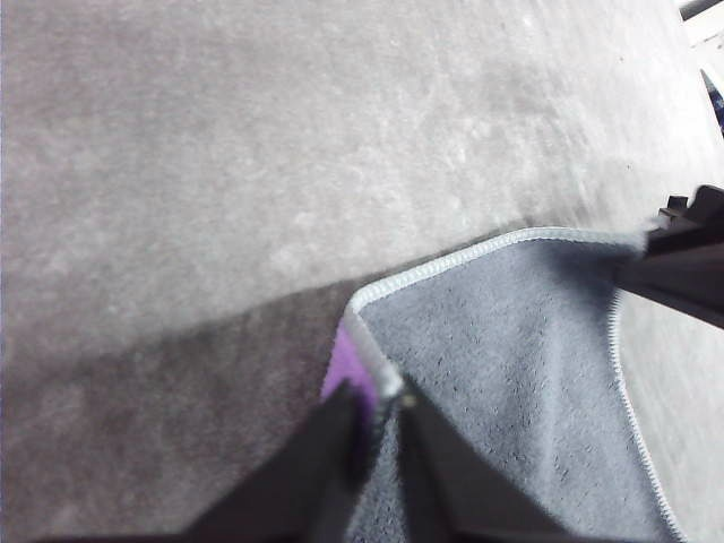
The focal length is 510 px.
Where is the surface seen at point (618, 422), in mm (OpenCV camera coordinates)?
(133, 84, 285)

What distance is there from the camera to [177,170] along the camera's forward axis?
14.8 cm

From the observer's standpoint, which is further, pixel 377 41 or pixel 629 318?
pixel 629 318

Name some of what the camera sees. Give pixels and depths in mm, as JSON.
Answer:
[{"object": "cloth", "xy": [510, 372], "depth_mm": 228}]

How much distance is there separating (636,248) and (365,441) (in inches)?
9.65

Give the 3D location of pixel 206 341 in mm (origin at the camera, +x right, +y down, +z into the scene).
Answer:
(-47, 19, 141)

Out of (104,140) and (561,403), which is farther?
(561,403)

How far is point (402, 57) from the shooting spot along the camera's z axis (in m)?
0.242

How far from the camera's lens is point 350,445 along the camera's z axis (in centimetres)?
10.0

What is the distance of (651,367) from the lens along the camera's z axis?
35.1cm

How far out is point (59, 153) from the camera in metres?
0.128

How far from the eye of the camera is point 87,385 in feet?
0.390

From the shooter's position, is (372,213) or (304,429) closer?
(304,429)

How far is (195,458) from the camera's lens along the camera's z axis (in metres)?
0.131

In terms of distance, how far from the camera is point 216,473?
0.134 meters

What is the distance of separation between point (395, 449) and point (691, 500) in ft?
0.914

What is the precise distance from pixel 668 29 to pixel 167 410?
806mm

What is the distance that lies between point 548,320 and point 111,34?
0.717ft
